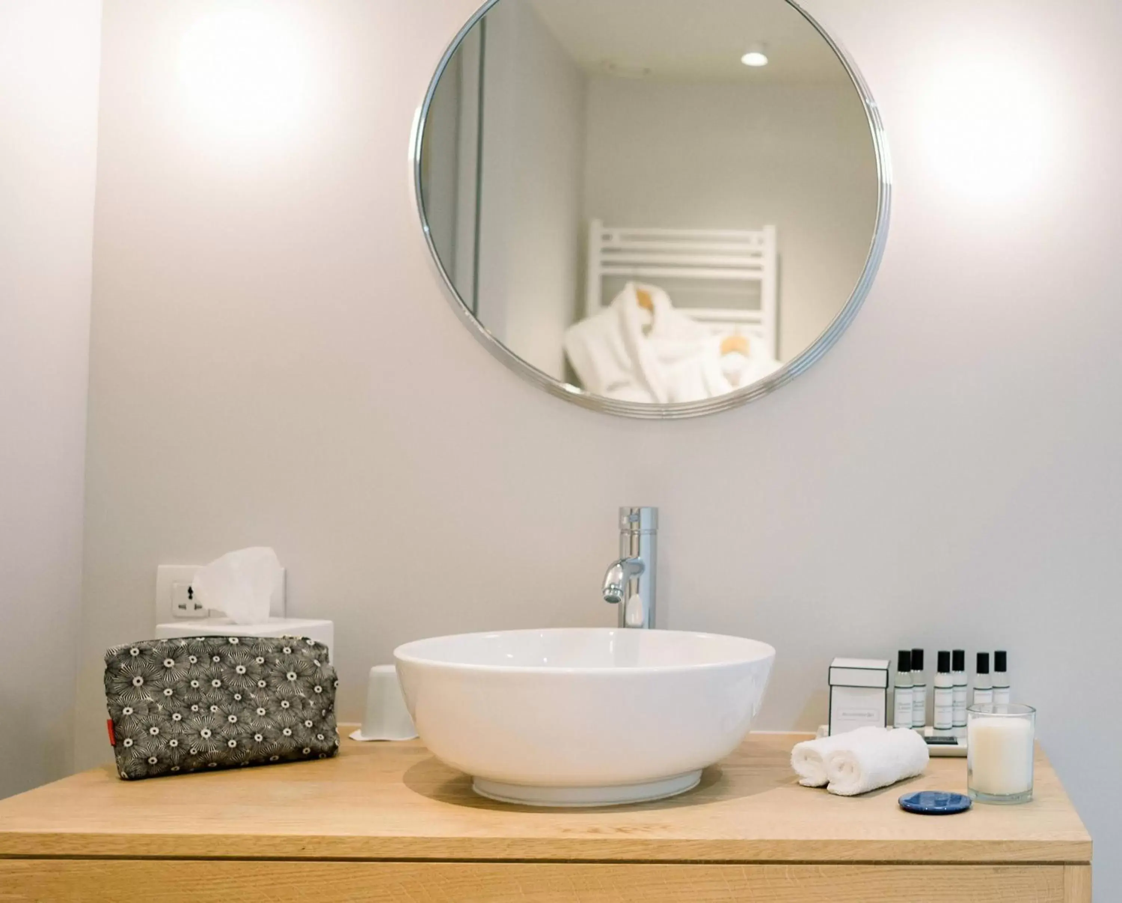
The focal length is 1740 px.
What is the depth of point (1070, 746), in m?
2.042
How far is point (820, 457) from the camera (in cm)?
208.3
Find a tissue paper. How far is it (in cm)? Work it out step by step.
Pixel: (240, 584)
Edge pixels: (199, 596), (283, 571)
Apparent size = sqrt((283 - 199)**2 + (596 - 571)**2) = 88 px
Real size ~ 10.0 cm
Distance from the camera = focal length * real size / apparent size = 1740 * 10.0 / 88 = 197.7 cm
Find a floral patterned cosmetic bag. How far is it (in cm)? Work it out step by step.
Pixel: (218, 703)
Edge pixels: (110, 710), (334, 697)
Apparent size = sqrt((334 - 110)**2 + (710 - 697)**2) = 224 px
Real size ~ 23.7 cm
Distance from the camera = focal length * real size / apparent size = 1740 * 23.7 / 224 = 184.1 cm
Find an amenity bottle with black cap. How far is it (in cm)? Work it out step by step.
Pixel: (959, 690)
Edge pixels: (958, 649), (964, 735)
Apparent size = sqrt((964 - 958)**2 + (735 - 649)**2) = 86 px
Real size ~ 9.7 cm
Distance from the camera = focal length * real size / apparent size = 1740 * 9.7 / 86 = 196.3 cm
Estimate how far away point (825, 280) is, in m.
2.083
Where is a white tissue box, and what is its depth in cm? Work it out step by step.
Pixel: (250, 628)
Edge pixels: (156, 628), (333, 630)
Apparent size = sqrt((333 - 156)**2 + (630 - 628)**2) = 177 px
Real size ~ 20.1 cm
Distance from the camera = focal length * real size / apparent size = 1740 * 20.1 / 177 = 197.6 cm
